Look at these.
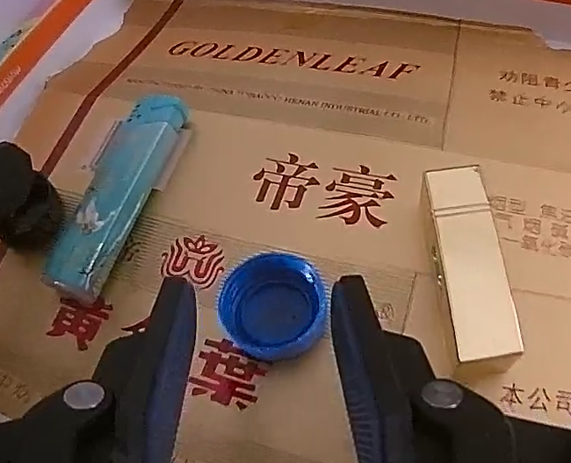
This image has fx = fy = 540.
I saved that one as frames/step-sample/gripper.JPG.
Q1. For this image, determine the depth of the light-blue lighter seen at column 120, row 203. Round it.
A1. 18 cm

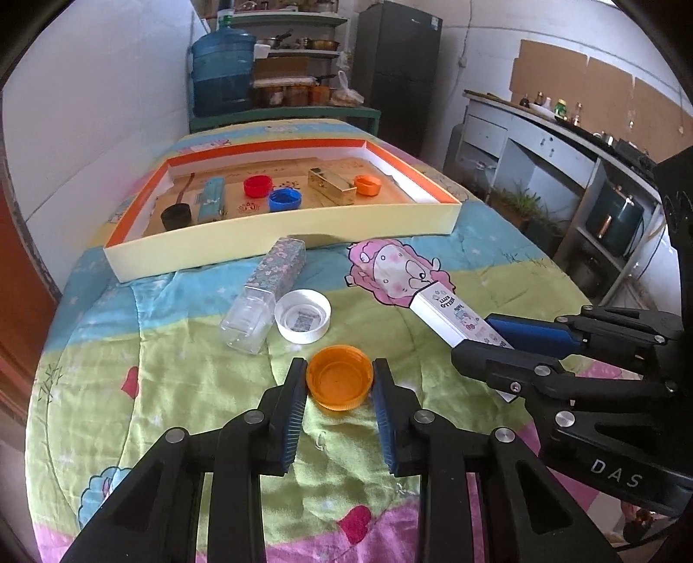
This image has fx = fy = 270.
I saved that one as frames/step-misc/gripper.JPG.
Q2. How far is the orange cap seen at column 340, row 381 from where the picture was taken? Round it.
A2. 12 cm

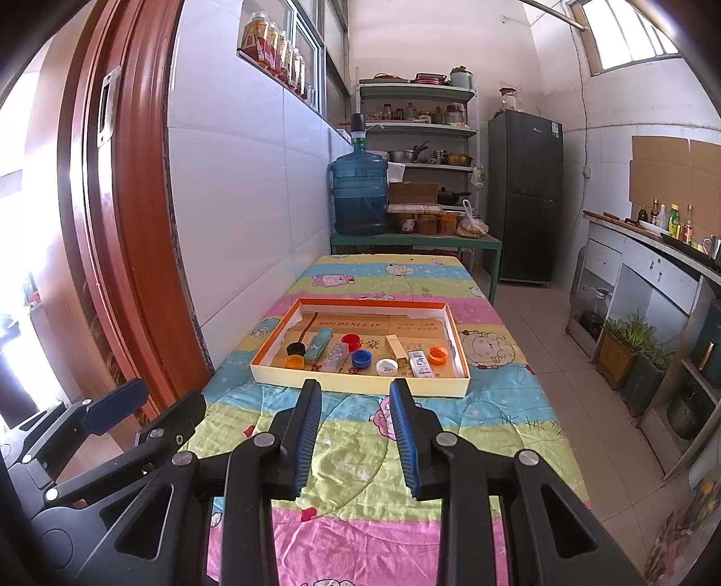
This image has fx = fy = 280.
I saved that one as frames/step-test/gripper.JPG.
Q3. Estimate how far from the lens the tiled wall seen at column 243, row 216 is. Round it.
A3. 48 cm

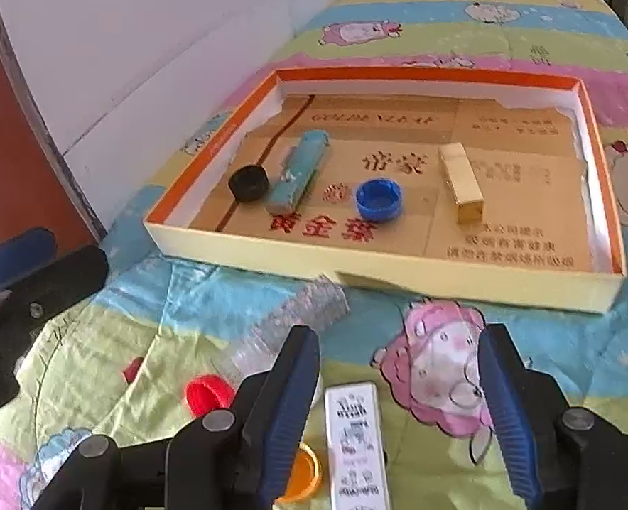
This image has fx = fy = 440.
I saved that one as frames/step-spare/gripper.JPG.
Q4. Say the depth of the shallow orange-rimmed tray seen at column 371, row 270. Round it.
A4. 23 cm

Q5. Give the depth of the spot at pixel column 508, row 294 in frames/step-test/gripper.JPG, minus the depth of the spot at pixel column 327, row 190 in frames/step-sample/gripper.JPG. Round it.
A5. 173 cm

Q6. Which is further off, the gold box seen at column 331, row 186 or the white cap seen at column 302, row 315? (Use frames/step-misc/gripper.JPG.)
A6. The gold box

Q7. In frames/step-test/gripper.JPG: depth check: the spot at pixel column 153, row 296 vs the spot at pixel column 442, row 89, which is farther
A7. The spot at pixel column 442, row 89

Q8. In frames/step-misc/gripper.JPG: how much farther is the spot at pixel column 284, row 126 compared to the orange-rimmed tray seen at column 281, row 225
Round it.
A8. 41 cm

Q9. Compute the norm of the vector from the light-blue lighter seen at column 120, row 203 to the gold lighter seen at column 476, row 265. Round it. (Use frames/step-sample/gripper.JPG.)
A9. 11 cm

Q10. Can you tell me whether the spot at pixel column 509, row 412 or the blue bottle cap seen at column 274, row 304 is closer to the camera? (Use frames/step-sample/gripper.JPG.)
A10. The spot at pixel column 509, row 412

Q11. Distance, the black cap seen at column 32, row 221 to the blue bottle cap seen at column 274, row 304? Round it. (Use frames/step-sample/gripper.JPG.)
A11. 9 cm

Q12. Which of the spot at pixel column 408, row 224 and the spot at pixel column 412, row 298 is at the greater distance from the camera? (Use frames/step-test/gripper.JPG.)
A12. The spot at pixel column 408, row 224

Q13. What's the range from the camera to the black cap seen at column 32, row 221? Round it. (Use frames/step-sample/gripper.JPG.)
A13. 18 cm

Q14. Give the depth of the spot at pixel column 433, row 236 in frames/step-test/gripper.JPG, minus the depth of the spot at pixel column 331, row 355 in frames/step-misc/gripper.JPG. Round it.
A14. 110 cm

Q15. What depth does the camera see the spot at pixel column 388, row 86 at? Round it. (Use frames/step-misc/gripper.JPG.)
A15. 159 cm

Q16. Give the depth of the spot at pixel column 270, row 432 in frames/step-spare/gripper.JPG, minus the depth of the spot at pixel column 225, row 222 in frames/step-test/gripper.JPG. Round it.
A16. -34 cm

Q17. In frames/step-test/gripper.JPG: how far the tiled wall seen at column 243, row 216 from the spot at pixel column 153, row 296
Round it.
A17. 27 cm

